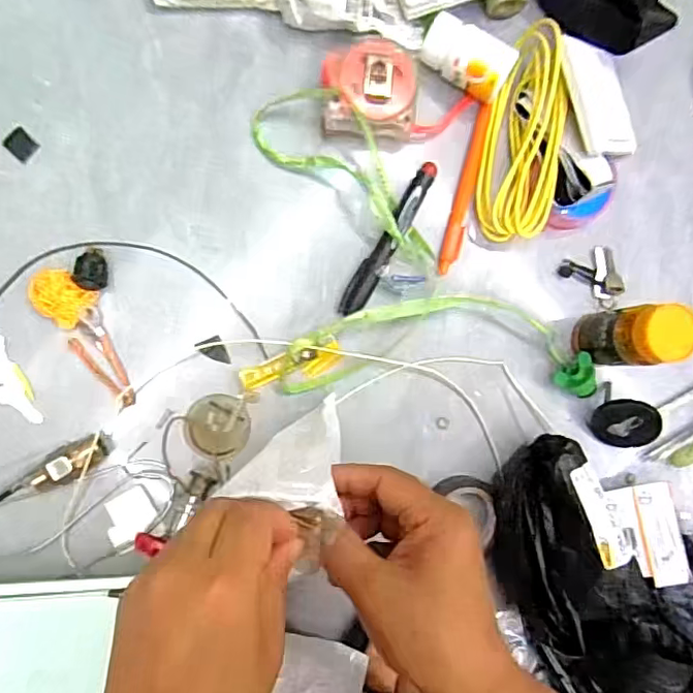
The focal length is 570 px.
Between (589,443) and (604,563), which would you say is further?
(589,443)

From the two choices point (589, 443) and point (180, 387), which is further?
point (589, 443)

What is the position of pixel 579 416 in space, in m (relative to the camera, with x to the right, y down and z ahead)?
(0.192, 0.058, 0.469)

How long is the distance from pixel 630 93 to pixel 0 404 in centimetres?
55.9

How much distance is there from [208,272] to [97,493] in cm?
17.9

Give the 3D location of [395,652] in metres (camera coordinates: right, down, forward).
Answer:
(0.022, 0.136, 0.248)

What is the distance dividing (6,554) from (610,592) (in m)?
0.441

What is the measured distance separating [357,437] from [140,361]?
0.170 m

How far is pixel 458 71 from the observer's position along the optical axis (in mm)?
443

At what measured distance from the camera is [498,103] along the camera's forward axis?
1.546 feet

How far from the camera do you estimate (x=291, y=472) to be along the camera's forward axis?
0.936ft

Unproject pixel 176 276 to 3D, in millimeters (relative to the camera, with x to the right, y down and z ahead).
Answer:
(-126, -51, 427)

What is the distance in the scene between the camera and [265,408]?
43.4 centimetres

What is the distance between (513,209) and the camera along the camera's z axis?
0.451m

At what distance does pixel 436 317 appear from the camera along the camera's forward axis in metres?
0.455

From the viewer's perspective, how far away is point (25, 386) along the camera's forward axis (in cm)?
40.6

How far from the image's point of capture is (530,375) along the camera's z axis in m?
0.470

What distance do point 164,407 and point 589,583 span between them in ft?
1.112

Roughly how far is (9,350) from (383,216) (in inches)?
11.19

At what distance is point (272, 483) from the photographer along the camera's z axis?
11.06 inches
